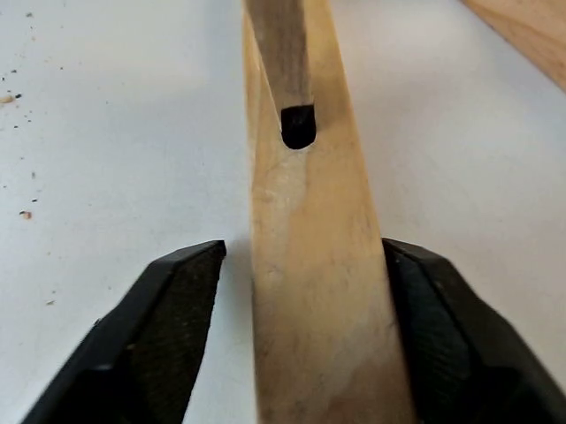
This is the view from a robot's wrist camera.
I want the one farther from the camera, the point at (334, 91) or the point at (11, 129).
A. the point at (334, 91)
B. the point at (11, 129)
-> B
By how much does the camera's distance to the point at (408, 218) exceed its distance to the point at (432, 273)?
A. 2.6 centimeters
B. 3.7 centimeters
C. 1.8 centimeters
D. 1.2 centimeters
-> B
Tell me which of the point at (398, 321) and the point at (436, 177) is more distant from the lens.
A. the point at (398, 321)
B. the point at (436, 177)
-> B
Give the depth of the point at (508, 56) relative to the camera.
A. 13.2 centimeters
B. 19.3 centimeters
-> A
